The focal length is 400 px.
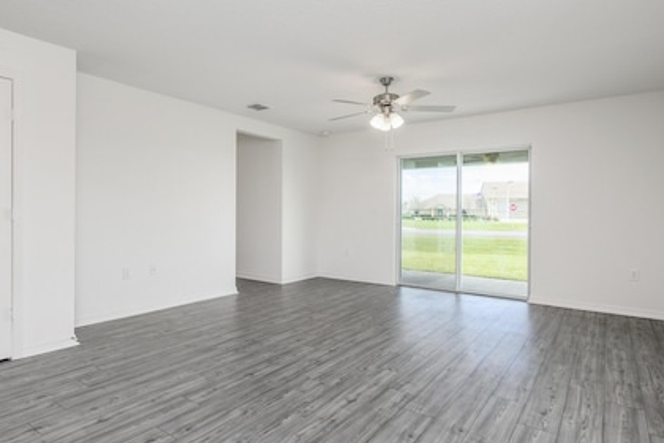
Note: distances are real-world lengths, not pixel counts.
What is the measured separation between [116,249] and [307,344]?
8.07 ft

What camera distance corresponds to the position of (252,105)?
5.34 meters

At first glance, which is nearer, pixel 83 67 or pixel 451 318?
pixel 83 67

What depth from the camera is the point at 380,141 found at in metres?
6.93

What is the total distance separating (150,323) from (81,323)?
710mm

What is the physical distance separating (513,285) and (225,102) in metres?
4.91

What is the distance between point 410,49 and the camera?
3573 mm

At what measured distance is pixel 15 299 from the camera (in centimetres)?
305

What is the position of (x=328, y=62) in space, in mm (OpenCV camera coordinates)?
(-66, -1526, 3803)

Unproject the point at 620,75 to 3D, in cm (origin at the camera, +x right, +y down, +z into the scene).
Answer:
(295, -153, 449)

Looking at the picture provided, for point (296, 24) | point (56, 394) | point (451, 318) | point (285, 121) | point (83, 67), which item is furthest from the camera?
point (285, 121)

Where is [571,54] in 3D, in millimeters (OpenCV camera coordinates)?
(2115, -1508, 3838)

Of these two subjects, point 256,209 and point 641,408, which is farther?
point 256,209

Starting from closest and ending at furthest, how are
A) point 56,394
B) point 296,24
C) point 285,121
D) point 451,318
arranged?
point 56,394 < point 296,24 < point 451,318 < point 285,121

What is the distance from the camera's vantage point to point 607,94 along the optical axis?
5.22 metres

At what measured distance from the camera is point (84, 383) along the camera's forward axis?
8.87ft

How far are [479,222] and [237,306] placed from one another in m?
3.78

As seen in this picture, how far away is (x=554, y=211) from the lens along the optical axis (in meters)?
5.74

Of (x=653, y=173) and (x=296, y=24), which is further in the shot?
(x=653, y=173)

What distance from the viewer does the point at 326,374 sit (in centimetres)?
312

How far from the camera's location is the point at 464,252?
6435 millimetres

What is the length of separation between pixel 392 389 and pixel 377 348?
0.85 meters

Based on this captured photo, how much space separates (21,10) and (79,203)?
6.44 ft
